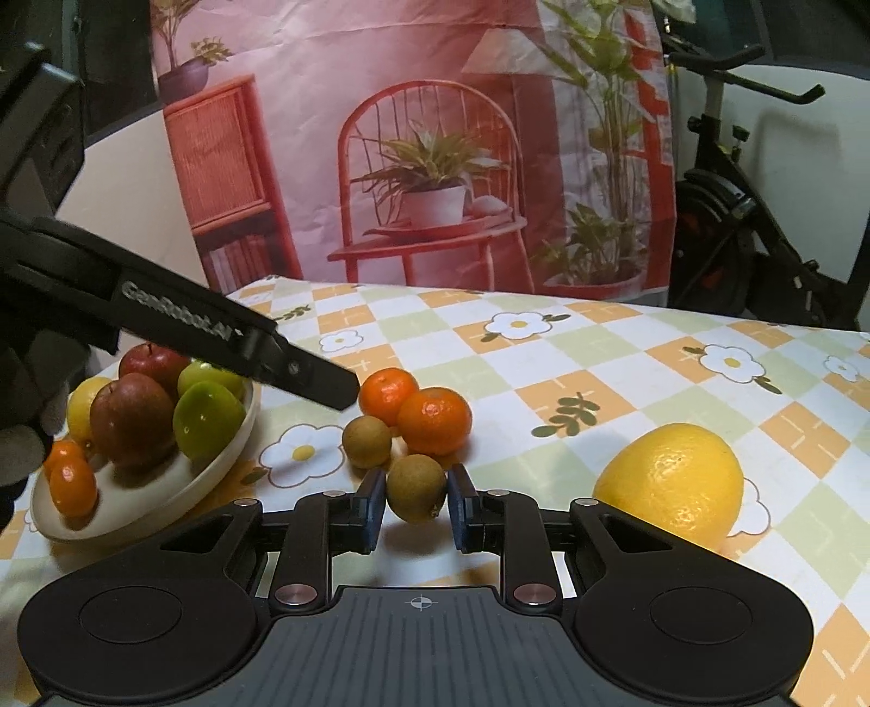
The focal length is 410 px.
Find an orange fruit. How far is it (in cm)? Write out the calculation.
Pixel: (433, 421)
Edge pixels: (397, 419), (471, 423)
Size in the image = √((471 - 397)² + (423 - 419)²) = 74 px
Real size ≈ 3.8 cm
Depth = focal length · real size / size in the image = 410 · 3.8 / 74 = 21.1 cm
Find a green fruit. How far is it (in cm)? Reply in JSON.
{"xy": [210, 416], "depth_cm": 21.0}
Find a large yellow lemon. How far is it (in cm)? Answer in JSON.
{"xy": [678, 477], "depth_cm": 10.9}
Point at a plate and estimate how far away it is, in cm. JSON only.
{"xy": [143, 497], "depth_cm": 20.4}
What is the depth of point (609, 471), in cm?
13.0
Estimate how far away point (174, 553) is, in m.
0.060
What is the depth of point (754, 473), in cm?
14.9
